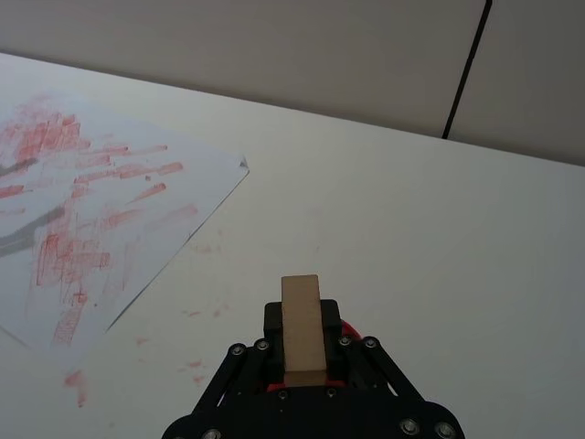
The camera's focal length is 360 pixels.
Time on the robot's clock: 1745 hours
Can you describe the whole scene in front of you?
My black gripper is above a white surface, holding a light brown block. To the left lies a sheet of white paper covered with red and grey marks, and some reddish smudges are on the surface nearby. A pale wall or panel with a dark vertical seam is at the back.
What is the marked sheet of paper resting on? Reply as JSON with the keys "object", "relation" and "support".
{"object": "marked sheet of paper", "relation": "on", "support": "white surface"}
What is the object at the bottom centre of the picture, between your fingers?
A light brown wooden block
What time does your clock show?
My clock shows 1745 hours.
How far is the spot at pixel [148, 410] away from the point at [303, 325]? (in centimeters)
Roughly 11 cm in a straight line.
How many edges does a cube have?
A cube has twelve edges.
